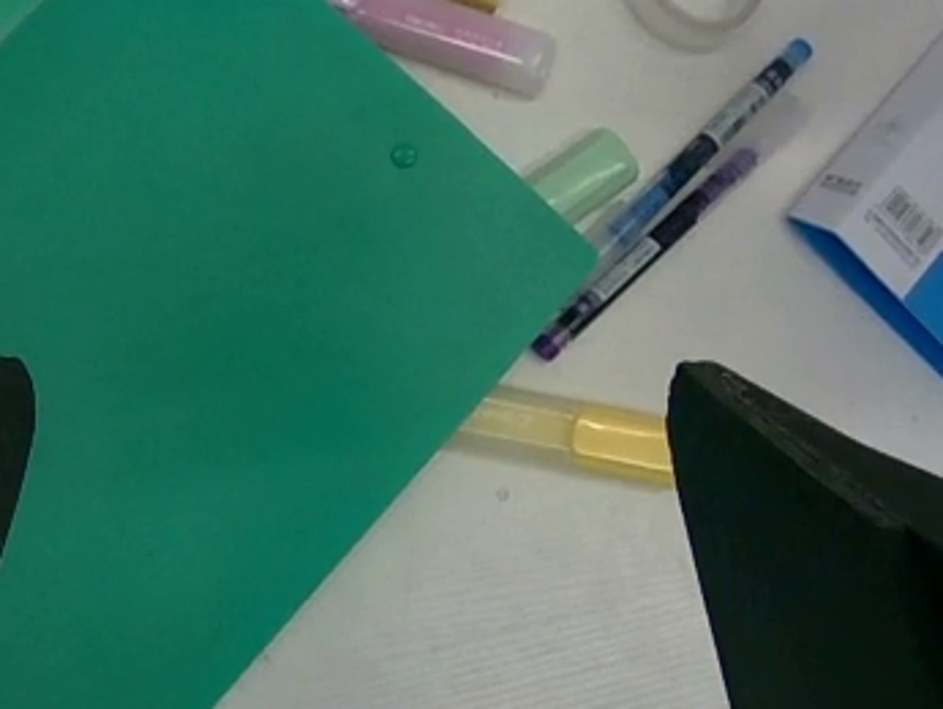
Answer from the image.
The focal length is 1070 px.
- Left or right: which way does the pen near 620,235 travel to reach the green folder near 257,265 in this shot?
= left
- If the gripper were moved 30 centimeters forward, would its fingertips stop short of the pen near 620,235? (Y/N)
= N
